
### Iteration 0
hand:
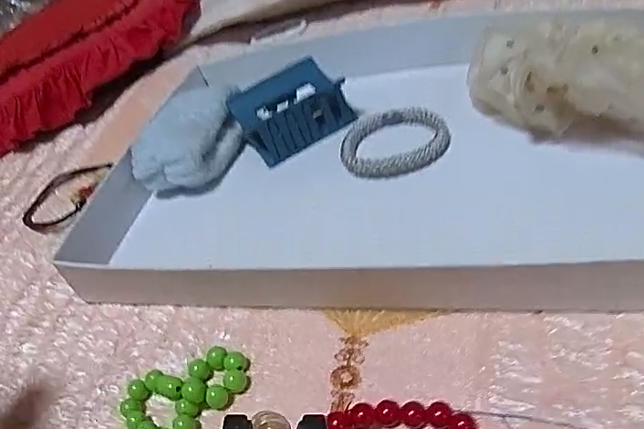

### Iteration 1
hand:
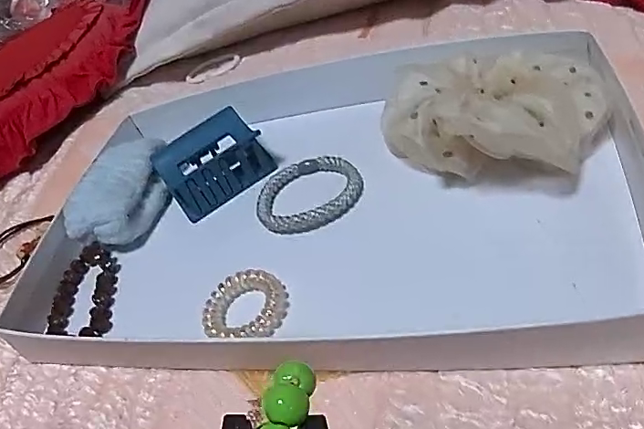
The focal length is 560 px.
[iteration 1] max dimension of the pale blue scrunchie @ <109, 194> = 8.4 cm
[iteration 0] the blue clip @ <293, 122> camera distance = 31.1 cm
